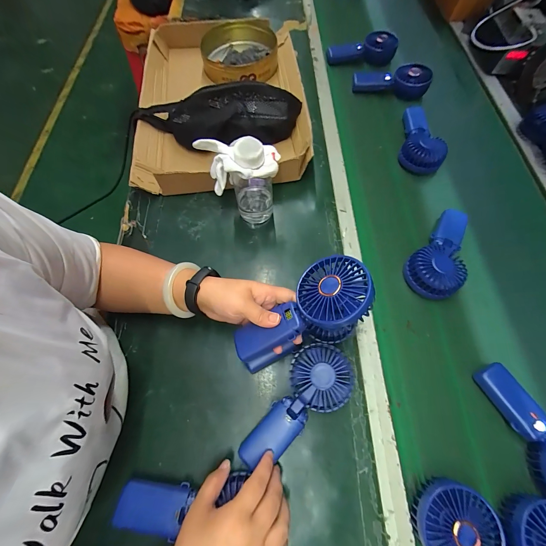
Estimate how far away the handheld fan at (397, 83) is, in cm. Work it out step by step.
Opposite edges: (352, 82), (431, 82)
Real size ≈ 19.6 cm
Apparent size = 431 − 352 = 79 px
Focal length ≈ 260 px
Distance = focal length × real size / apparent size = 260 × 19.6 / 79 = 64.5 cm
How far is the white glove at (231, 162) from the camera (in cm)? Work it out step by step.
Opposite edges: (193, 148), (275, 148)
Real size ≈ 12.7 cm
Apparent size = 275 − 193 = 82 px
Distance = focal length × real size / apparent size = 260 × 12.7 / 82 = 40.3 cm
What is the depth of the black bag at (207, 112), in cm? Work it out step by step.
Opposite edges: (132, 118), (301, 107)
Real size ≈ 35.0 cm
Apparent size = √((301 − 132)² + (118 − 107)²) = 169 px
Distance = focal length × real size / apparent size = 260 × 35.0 / 169 = 53.8 cm
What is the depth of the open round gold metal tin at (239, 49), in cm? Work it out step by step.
Opposite edges: (200, 49), (277, 49)
Real size ≈ 19.3 cm
Apparent size = 277 − 200 = 77 px
Distance = focal length × real size / apparent size = 260 × 19.3 / 77 = 65.2 cm
